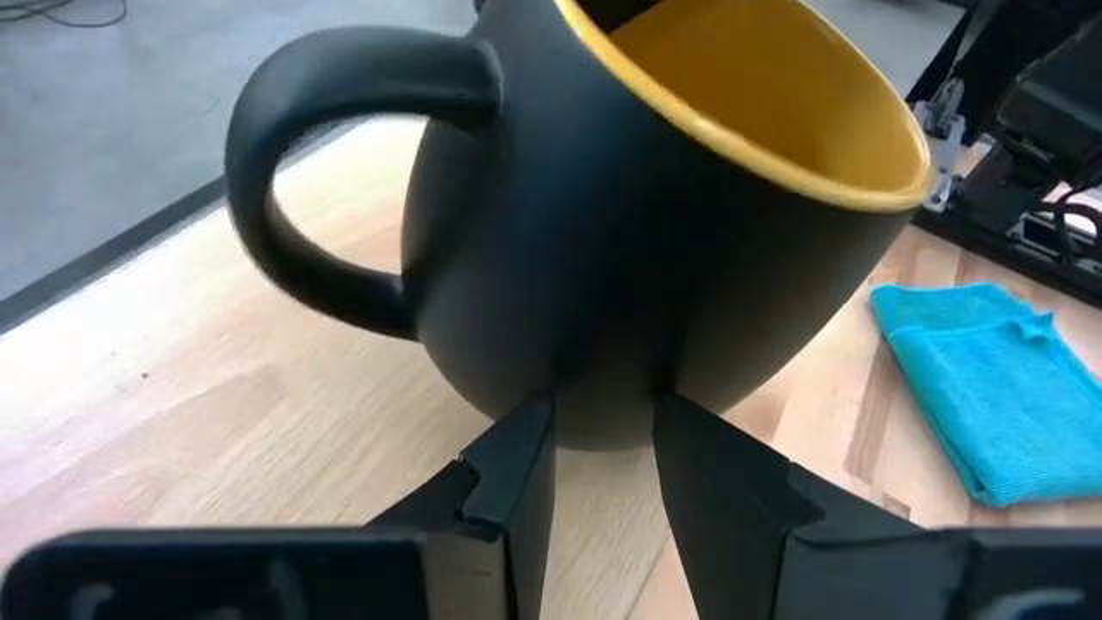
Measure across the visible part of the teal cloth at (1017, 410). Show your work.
True span: about 17.0 cm
Edges: (946, 287), (1069, 499)
Apparent span = sqrt((1069 - 946)^2 + (499 - 287)^2) = 245 px
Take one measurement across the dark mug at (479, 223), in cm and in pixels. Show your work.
True span: about 11.5 cm
Edges: (235, 223), (904, 223)
Apparent span = 904 - 235 = 669 px
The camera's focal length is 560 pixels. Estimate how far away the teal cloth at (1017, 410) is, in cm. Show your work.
Depth = focal length * true span / apparent span = 560 * 17.0 / 245 = 38.9 cm
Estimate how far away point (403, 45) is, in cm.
8.6
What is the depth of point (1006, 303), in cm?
43.7
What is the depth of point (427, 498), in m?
0.064
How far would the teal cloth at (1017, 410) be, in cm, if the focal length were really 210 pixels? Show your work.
Depth = focal length * true span / apparent span = 210 * 17.0 / 245 = 14.6 cm
